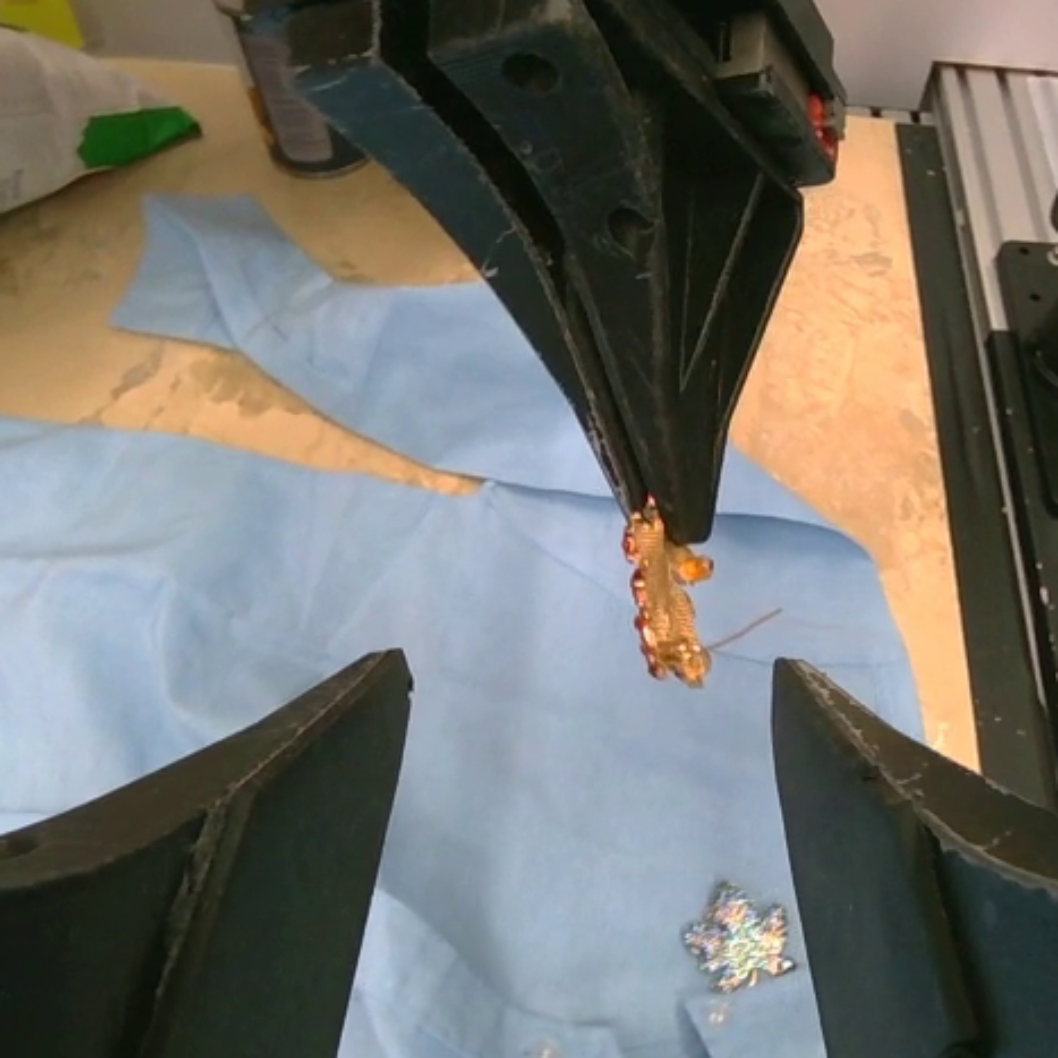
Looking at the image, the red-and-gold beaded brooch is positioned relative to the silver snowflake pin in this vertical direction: up.
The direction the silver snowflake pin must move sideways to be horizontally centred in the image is left.
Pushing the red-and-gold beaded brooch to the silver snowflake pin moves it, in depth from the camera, farther
